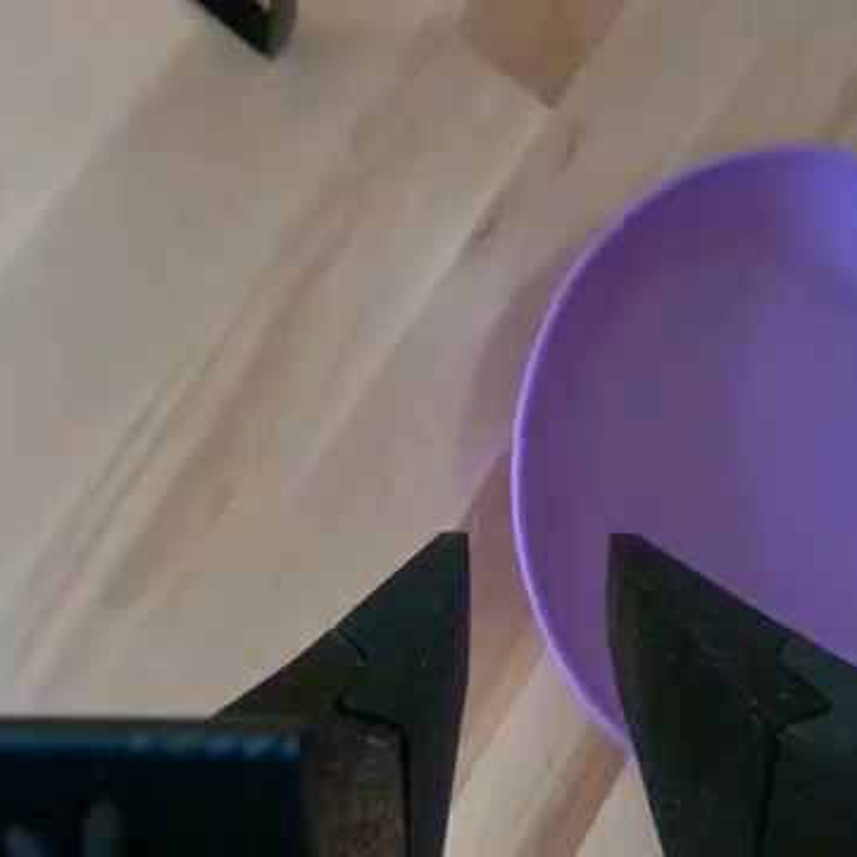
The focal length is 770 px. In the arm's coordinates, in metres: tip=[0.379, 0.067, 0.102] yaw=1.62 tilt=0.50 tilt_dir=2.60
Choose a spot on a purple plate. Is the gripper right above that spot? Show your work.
Purple plate: at (782, 417)
Going straight down, the gripper lands at: (395, 527)
Error right in the picture ≈ 0.130 m
Error up in the picture ≈ 0.035 m
Picture right, in the arm's axes = (cos(yaw), sin(yaw)) = (cos(1.62), sin(1.62)) = (-0.049, 0.999)
Picture up, in the arm's axes = (-sin(yaw), cos(yaw)) = (-0.999, -0.049)
Move = error right × picture right + error up × picture up = 0.130 × (-0.049, 0.999) + 0.035 × (-0.999, -0.049) = (-0.041, 0.128) m
Target = tip + move = (0.379, 0.067) + (-0.041, 0.128) = (0.338, 0.195) m
Length of the move = √((-0.041)² + 0.128²) = 0.134 m
Lined up (within 0.02 m)? 0.134 ≥ 0.02, so no
